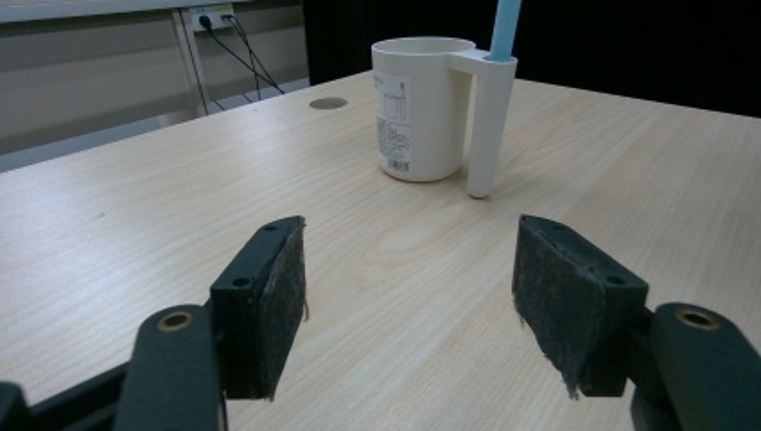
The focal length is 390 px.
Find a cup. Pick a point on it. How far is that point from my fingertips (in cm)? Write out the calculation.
Where the fingertips would meet: at (413, 241), depth ≈ 11.4 cm
Cup: at (426, 67), depth ≈ 25.4 cm
Ahead = object depth - fingertip depth = 25.4 - 11.4 = 14.0 cm
Right of the fingertips ≈ 2.0 cm
Down from the fingertips ≈ -10.4 cm
Total distance = √(ahead² + right² + down²) = √(14.0² + 2.0² + (-10.4)²) = 17.6 cm
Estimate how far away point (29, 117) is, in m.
1.144
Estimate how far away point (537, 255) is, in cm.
9.0
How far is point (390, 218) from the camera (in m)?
0.268
